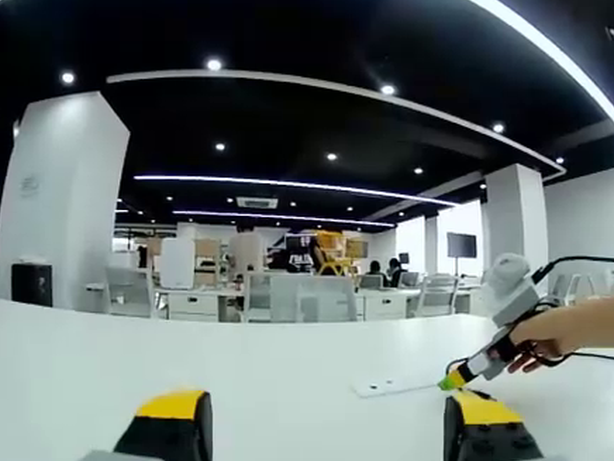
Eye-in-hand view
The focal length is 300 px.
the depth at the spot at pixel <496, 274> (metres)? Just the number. 0.29
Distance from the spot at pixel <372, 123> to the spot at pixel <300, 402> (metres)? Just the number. 3.70
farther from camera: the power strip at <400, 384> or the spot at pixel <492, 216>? spot at pixel <492, 216>
